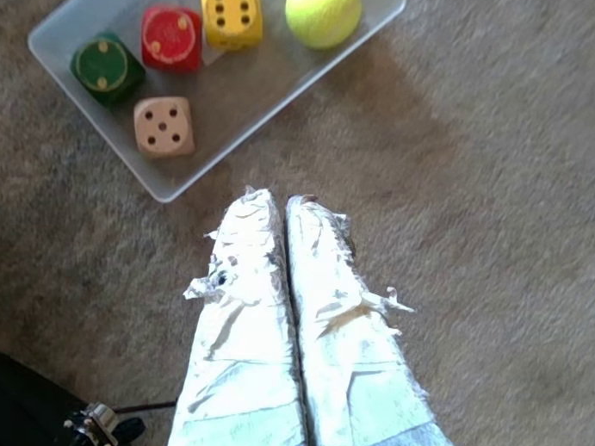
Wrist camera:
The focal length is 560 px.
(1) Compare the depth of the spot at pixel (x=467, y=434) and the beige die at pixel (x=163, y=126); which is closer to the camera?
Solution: Comparing the spot at pixel (x=467, y=434) with the beige die at pixel (x=163, y=126), the nearer to the camera is the beige die at pixel (x=163, y=126).
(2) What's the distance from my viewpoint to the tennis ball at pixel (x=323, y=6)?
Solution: From the viewpoint of this photo, the tennis ball at pixel (x=323, y=6) is 0.482 m away.
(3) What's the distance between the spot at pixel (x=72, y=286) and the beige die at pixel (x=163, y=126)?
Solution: The 3D distance between the spot at pixel (x=72, y=286) and the beige die at pixel (x=163, y=126) comes to 0.192 m.
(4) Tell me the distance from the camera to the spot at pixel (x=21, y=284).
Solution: In this image, the depth of the spot at pixel (x=21, y=284) is roughly 0.532 m.
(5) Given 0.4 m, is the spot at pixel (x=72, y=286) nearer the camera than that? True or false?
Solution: false
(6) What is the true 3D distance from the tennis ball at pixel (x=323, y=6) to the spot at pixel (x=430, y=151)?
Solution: The direct distance between the tennis ball at pixel (x=323, y=6) and the spot at pixel (x=430, y=151) works out to 0.179 m.
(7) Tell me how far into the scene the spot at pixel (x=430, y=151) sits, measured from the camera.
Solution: The range from the camera to the spot at pixel (x=430, y=151) is 0.567 m.
